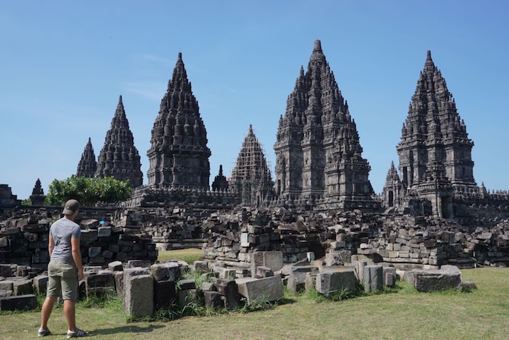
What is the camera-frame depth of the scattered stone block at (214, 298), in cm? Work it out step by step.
Edge pixels: (203, 300), (223, 300)
Real size across the line of sight ≈ 29.9 cm
Size in the image = 223 − 203 = 20 px
Focal length ≈ 490 px
Distance from the camera = focal length × real size / size in the image = 490 × 29.9 / 20 = 732.5 cm
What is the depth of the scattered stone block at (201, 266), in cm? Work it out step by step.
Edge pixels: (193, 266), (208, 266)
Real size across the line of sight ≈ 33.8 cm
Size in the image = 208 − 193 = 15 px
Distance from the camera = focal length × real size / size in the image = 490 × 33.8 / 15 = 1104.1 cm
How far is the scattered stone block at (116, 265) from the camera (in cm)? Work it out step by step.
Edge pixels: (107, 266), (123, 266)
Real size across the line of sight ≈ 29.1 cm
Size in the image = 123 − 107 = 16 px
Distance from the camera = focal length × real size / size in the image = 490 × 29.1 / 16 = 891.2 cm
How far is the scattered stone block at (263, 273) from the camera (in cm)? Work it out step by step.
Edge pixels: (255, 273), (274, 273)
Real size across the line of sight ≈ 34.6 cm
Size in the image = 274 − 255 = 19 px
Distance from the camera = focal length × real size / size in the image = 490 × 34.6 / 19 = 892.3 cm
